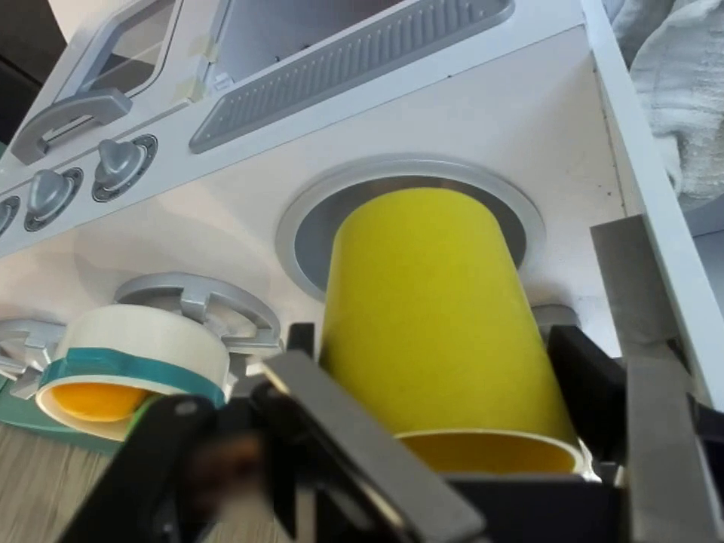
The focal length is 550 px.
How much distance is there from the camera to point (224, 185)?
0.998 ft

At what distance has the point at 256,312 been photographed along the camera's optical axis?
1.299 feet

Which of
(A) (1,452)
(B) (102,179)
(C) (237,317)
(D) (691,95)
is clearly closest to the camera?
(D) (691,95)

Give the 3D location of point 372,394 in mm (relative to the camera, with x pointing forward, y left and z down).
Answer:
(138, -3, 31)

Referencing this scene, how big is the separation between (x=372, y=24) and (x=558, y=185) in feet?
0.43

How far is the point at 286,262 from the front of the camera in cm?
36.0

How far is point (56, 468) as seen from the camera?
2.00 meters

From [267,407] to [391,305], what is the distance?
5.3 centimetres

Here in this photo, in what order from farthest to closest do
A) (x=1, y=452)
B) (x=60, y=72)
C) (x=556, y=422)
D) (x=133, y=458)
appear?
1. (x=1, y=452)
2. (x=60, y=72)
3. (x=556, y=422)
4. (x=133, y=458)

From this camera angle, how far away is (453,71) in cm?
24.5

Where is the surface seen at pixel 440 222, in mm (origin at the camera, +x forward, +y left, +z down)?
(172, -24, -15)

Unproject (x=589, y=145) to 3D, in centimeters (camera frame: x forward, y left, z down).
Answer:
(27.0, -10.8, -6.0)

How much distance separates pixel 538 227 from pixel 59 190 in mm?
322

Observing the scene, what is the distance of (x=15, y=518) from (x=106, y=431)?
6.213ft

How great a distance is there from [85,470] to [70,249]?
208.6 centimetres

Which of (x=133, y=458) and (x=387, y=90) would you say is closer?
(x=133, y=458)

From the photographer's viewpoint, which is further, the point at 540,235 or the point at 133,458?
the point at 540,235

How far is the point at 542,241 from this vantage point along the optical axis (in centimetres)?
32.9

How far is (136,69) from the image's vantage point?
18.95 inches

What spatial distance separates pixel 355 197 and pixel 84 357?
0.18 metres

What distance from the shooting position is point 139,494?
82mm

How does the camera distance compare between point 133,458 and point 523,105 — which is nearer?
point 133,458

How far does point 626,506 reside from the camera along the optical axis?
0.292 feet
